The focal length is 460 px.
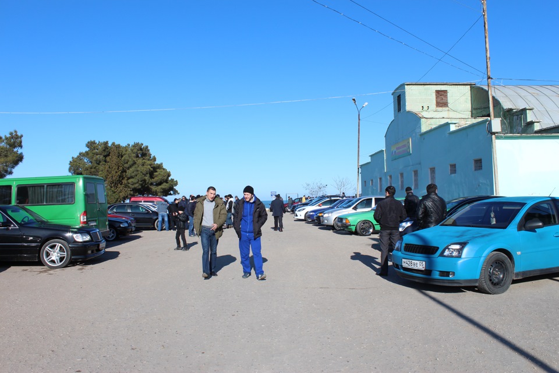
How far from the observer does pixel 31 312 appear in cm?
646

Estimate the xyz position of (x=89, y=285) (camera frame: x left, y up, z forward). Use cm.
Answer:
(355, -184, 856)

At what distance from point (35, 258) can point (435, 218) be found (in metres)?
8.98

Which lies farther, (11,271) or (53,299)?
(11,271)

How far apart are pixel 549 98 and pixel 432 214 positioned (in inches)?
1060

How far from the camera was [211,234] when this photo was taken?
8.96 meters

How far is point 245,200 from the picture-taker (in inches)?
343

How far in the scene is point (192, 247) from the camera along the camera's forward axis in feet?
48.9

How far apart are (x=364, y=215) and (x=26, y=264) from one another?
453 inches

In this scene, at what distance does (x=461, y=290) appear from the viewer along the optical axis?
24.8 feet

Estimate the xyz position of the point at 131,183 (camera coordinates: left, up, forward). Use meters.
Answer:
(16.13, 0.29, 50.12)

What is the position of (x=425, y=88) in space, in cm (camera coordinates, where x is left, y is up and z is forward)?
(-1085, 730, 3412)

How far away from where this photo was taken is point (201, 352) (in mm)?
4656

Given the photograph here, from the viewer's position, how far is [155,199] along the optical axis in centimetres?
2908

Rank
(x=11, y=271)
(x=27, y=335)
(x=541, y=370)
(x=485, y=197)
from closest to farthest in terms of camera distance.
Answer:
1. (x=541, y=370)
2. (x=27, y=335)
3. (x=11, y=271)
4. (x=485, y=197)

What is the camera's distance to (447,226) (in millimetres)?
8406

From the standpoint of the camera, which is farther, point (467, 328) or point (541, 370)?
point (467, 328)

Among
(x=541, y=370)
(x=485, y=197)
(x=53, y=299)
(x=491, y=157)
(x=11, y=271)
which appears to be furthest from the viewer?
(x=491, y=157)

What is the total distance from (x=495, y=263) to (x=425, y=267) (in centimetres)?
107

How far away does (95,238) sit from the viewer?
11492mm

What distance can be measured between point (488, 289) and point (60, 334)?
5994 mm

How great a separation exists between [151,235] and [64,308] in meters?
14.5

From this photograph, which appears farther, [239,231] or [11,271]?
[11,271]
